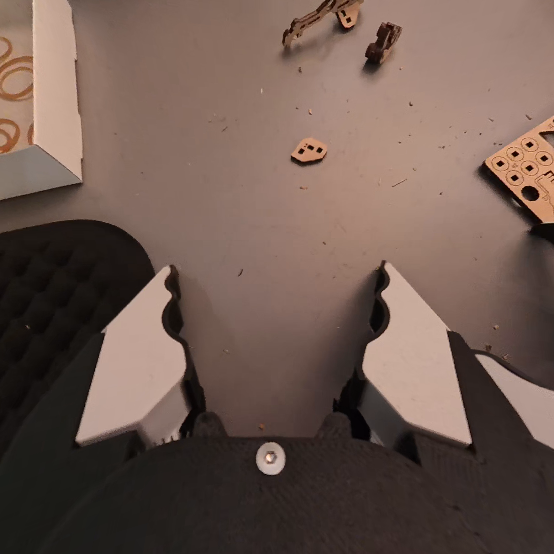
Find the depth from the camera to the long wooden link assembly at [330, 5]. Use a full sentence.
From where the picture was taken, the long wooden link assembly at [330, 5] is about 7.2 in away.
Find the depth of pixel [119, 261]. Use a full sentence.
From where the picture was taken, pixel [119, 261] is about 5.4 in away.
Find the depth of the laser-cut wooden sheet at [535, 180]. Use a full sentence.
From where the picture was taken, the laser-cut wooden sheet at [535, 180] is about 6.0 in away.
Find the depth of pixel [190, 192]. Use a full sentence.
From where the picture was taken, pixel [190, 192] is about 6.5 in away.
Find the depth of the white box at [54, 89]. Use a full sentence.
From where the picture was taken, the white box at [54, 89] is about 6.4 in away.
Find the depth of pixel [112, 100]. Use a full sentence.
From where the picture was taken, pixel [112, 100] is about 7.4 in away.
